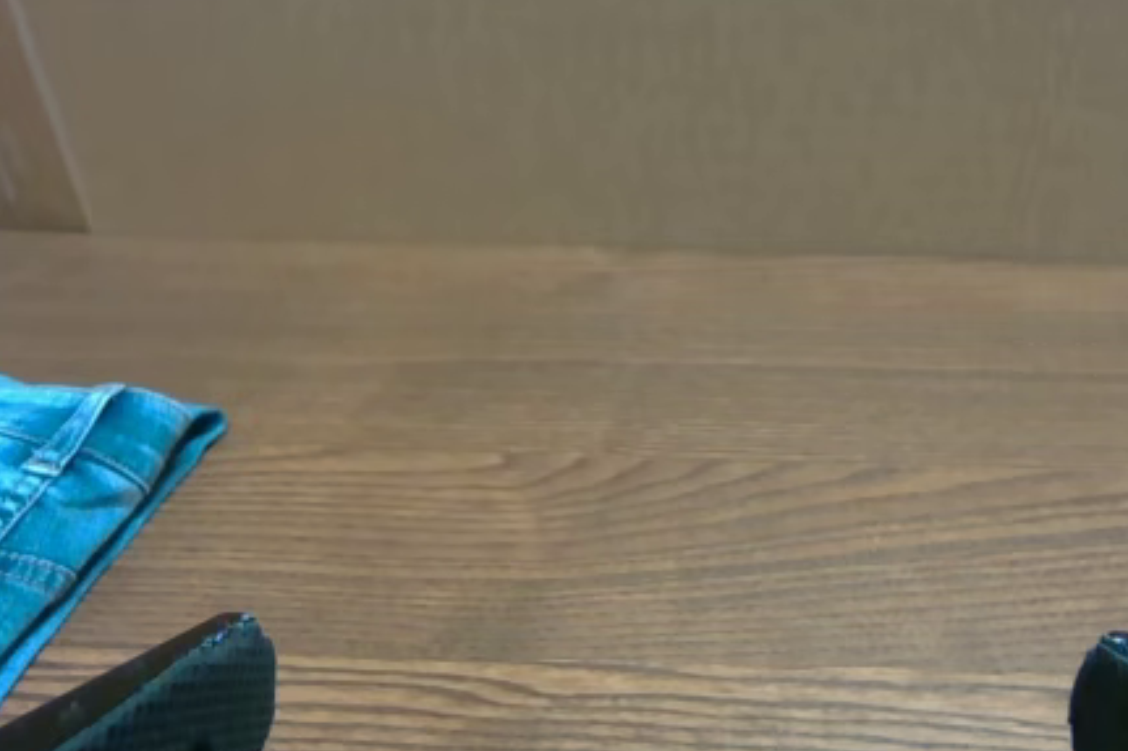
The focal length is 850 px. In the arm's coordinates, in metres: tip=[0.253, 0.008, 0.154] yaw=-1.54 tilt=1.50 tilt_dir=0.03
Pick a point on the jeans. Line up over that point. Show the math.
Jeans: pixel (6, 474)
Going straight down, the gripper lands: below the picture
Offset right in the picture ≈ -0.246 m
Offset up in the picture ≈ 0.186 m
Picture right, in the arm's axes = (cos(yaw), sin(yaw)) = (cos(-1.54), sin(-1.54)) = (0.031, -1.000)
Picture up, in the arm's axes = (-sin(yaw), cos(yaw)) = (1.000, 0.031)
Move = offset right · picture right + offset up · picture up = -0.246 · (0.031, -1.000) + 0.186 · (1.000, 0.031) = (0.178, 0.252) m
Goal = tip + move = (0.253, 0.008) + (0.178, 0.252) = (0.431, 0.260) m
Distance to move = √(0.178² + 0.252²) = 0.309 m
Lined up to begin with (within 0.02 m)? 0.309 ≥ 0.02, so no
